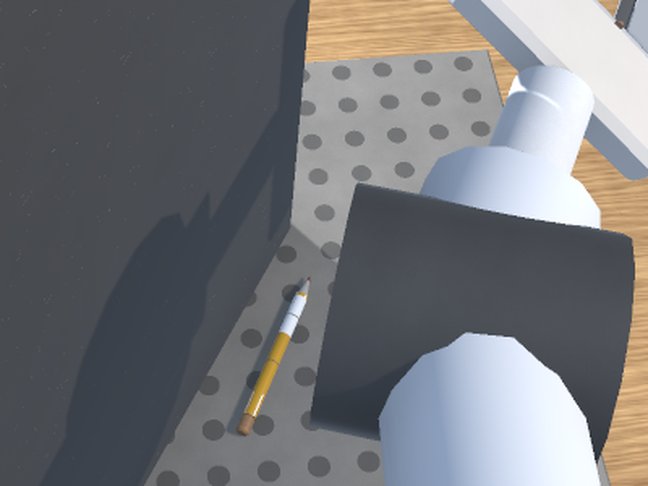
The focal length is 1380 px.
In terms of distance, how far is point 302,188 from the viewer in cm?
94.4

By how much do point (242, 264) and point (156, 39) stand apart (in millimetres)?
310

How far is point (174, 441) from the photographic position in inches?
32.93

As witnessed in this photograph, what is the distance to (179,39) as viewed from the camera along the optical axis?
0.565 metres

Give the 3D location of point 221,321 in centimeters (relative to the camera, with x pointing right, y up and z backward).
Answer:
(-6.3, -4.8, -84.1)

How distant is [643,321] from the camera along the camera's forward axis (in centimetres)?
170.5

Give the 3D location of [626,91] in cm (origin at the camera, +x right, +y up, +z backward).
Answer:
(15.1, 7.6, -69.7)

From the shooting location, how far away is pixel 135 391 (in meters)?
0.718

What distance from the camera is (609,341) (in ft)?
1.796

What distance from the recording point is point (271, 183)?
0.823 metres

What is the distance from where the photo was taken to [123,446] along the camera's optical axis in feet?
2.428
